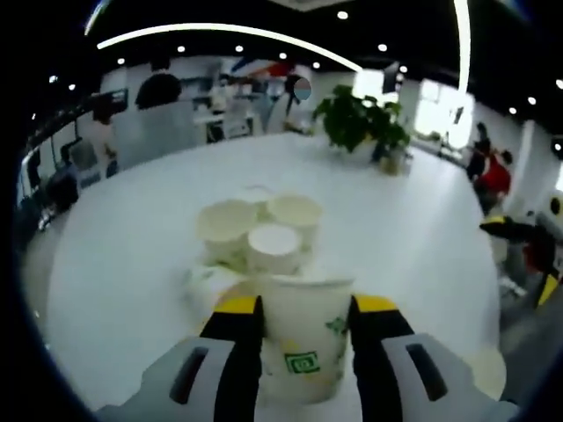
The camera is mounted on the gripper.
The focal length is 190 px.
Find the distance between pixel [215, 71] and the camera. Give it in m. A rough figure will do. Tell me briefly.
Answer:
3.4 m or so.
I'd like the distance from the camera to pixel [328, 315]. Give it in m. A rough figure will do. Tell me briefly.
Answer:
0.1 m or so.
Which of the two, pixel [256, 211] or pixel [243, 103], is further from the camera? Tell me briefly.
Answer:
The farther one is pixel [243, 103].
